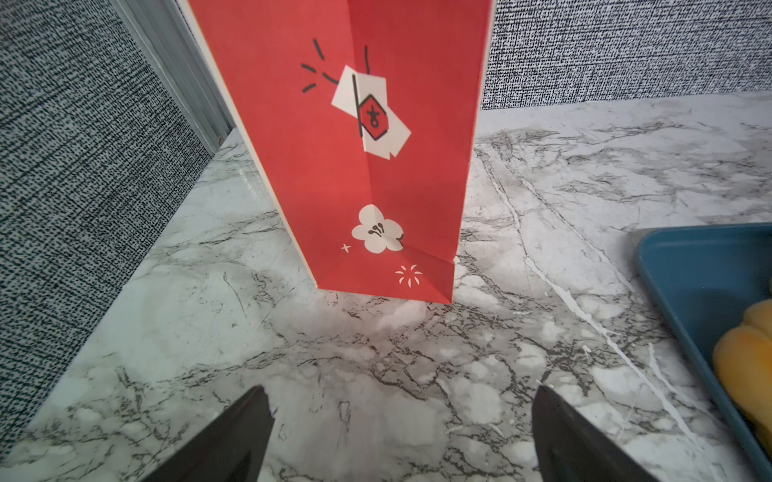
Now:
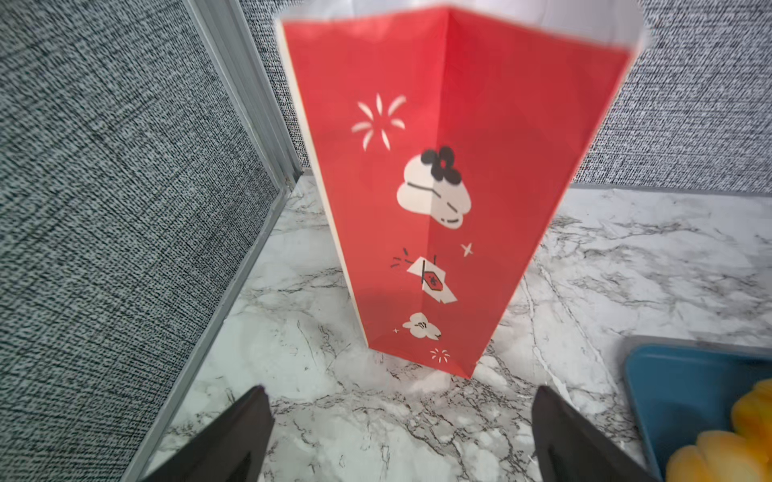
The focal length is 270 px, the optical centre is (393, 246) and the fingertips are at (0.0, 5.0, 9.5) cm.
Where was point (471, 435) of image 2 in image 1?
[460, 368]
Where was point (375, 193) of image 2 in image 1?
out of view
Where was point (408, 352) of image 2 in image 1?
[368, 282]
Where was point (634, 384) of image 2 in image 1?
[653, 275]
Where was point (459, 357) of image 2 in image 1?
[432, 272]
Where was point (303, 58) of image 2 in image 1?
out of view
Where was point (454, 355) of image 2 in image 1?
[426, 271]
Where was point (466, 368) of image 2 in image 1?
[443, 288]
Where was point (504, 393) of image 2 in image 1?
[496, 312]
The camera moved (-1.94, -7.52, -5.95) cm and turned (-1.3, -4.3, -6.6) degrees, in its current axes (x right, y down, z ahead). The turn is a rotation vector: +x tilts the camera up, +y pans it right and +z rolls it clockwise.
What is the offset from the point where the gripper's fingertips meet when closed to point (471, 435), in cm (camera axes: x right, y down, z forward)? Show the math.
Same point in image 1: (460, 368)
Lens distortion: small, but non-square pixels can throw off triangulation
Depth by eye: about 22.3 cm
Right of the camera: about 6.4 cm
Down from the camera: about 14.7 cm
Offset = (right, down, depth) - fingertips = (6.4, 14.7, 22.3) - (0.0, 5.0, 9.5) = (6.4, 9.7, 12.8) cm
Between the fingers? no
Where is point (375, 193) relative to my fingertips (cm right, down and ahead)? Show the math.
Same point in image 1: out of view, so can't triangulate
Depth by eye: about 11.9 cm
Right of the camera = (x - centre x) * depth / focal length = (375 - 393) * 11.9 / 270 = -0.8 cm
Down from the camera = (y - centre y) * depth / focal length = (193 - 246) * 11.9 / 270 = -2.3 cm
Offset = (right, down, depth) - fingertips = (-0.8, -2.3, 11.9) - (0.0, 5.0, 9.5) = (-0.8, -7.3, 2.4) cm
Between the fingers? no
